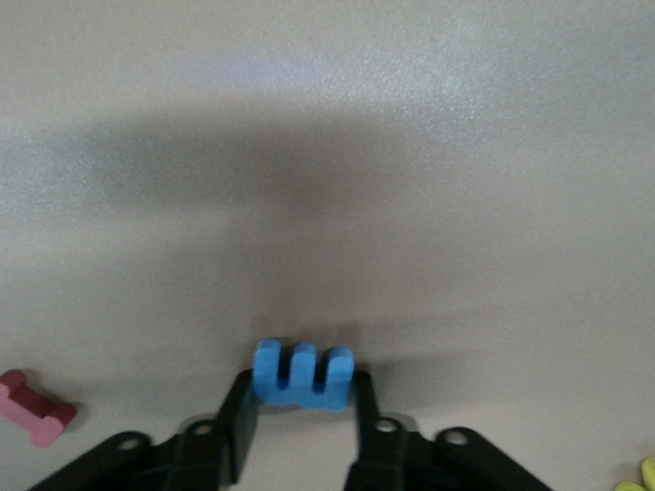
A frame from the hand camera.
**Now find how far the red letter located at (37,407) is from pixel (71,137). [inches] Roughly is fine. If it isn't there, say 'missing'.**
Roughly 4 inches in a straight line.

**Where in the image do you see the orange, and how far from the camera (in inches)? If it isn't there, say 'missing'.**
missing

